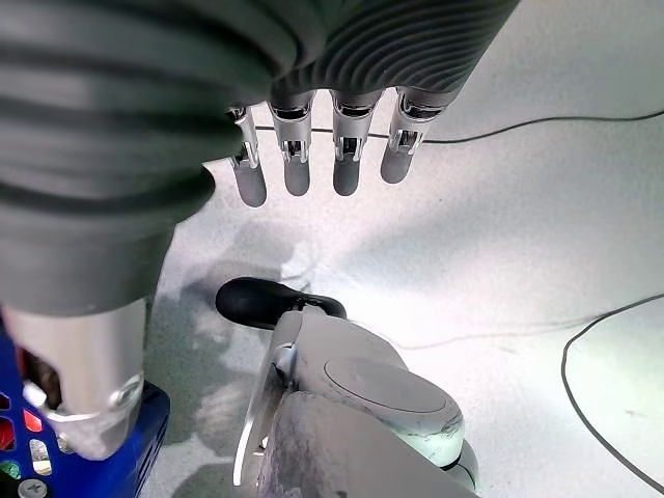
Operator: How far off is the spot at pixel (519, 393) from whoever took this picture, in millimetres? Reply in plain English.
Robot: The camera sees the spot at pixel (519, 393) at a depth of 579 millimetres.
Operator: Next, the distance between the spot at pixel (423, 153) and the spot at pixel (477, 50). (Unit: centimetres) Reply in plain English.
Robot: Straight-line distance, the spot at pixel (423, 153) to the spot at pixel (477, 50): 52.0 centimetres.
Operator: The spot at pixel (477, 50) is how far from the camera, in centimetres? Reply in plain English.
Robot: The range from the camera to the spot at pixel (477, 50) is 8.0 centimetres.
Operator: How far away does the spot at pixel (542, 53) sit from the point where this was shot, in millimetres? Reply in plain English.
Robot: Looking through the camera, the spot at pixel (542, 53) is about 583 millimetres away.
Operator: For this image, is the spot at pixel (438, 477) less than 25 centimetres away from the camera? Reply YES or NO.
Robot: YES
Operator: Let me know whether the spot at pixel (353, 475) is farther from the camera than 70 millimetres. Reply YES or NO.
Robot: YES
